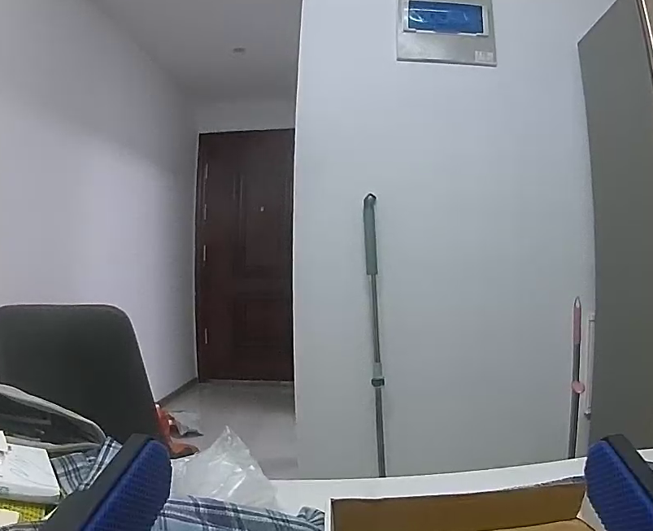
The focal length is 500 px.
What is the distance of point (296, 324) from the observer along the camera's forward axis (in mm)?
1509

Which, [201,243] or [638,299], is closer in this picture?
[638,299]

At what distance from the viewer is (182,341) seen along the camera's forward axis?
3.956m

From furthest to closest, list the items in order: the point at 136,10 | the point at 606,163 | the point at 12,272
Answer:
the point at 136,10 → the point at 12,272 → the point at 606,163

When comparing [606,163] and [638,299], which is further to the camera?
[606,163]

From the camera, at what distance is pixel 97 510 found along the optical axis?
0.077 metres

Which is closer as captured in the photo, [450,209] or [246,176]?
[450,209]

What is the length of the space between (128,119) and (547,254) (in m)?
2.617

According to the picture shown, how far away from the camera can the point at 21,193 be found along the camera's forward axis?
1.901 metres

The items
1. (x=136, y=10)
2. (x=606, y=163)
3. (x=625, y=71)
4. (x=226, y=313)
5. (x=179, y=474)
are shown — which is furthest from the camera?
(x=226, y=313)

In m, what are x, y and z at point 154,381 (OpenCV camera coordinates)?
(-1.233, 0.802, 3.329)

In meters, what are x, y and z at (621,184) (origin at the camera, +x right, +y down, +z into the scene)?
(0.820, -0.238, 1.216)

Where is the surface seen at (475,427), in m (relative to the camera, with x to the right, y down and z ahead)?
(0.457, 0.503, 1.448)

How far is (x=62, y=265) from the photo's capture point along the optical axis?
2.256 m

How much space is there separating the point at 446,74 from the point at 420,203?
441 millimetres

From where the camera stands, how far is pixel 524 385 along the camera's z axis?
144.3cm

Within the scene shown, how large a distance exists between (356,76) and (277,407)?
2602 millimetres

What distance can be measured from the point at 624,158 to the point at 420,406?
3.128 feet

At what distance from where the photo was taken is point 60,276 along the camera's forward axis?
2240 millimetres

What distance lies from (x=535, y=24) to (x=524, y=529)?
5.344 ft

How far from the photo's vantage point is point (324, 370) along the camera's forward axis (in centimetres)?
149.4

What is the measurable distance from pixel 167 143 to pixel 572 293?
10.325ft

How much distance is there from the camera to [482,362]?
57.39 inches
